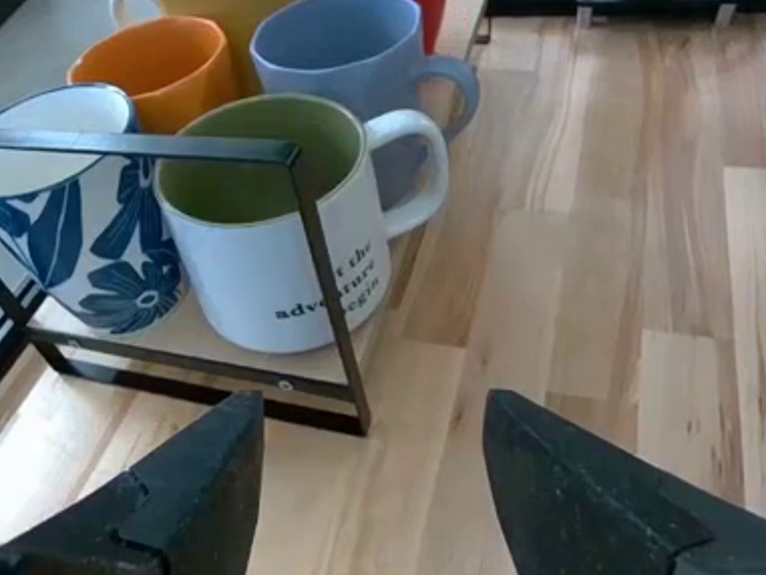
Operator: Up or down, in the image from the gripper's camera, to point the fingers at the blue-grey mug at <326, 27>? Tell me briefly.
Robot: The gripper should go up.
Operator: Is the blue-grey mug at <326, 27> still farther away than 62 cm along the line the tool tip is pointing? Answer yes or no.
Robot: No
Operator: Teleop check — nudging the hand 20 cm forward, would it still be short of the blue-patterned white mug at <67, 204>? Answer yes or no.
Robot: No
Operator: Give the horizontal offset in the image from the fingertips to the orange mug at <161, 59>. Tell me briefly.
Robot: Probably 10.5 cm to the left.
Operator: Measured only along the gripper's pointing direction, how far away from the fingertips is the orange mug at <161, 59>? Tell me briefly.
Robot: Close to 30.4 cm.
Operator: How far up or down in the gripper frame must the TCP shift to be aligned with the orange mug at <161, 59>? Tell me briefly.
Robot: Shift 6.2 cm up.
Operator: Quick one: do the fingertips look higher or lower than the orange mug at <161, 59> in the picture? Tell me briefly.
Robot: The fingertips are lower in the picture.
